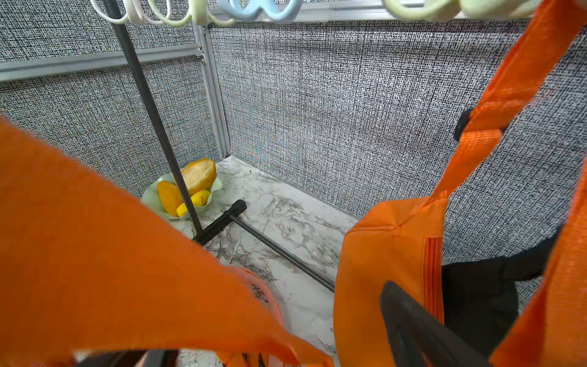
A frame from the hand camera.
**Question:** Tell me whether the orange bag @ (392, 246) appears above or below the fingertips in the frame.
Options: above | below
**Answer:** above

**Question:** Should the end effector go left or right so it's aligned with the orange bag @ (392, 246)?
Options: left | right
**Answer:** right

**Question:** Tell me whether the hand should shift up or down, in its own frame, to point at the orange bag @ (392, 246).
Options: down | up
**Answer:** down

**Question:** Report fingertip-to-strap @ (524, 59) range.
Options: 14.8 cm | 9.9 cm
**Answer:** 14.8 cm

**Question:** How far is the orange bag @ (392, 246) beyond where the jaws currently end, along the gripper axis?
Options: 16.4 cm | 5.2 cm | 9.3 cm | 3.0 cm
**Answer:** 9.3 cm

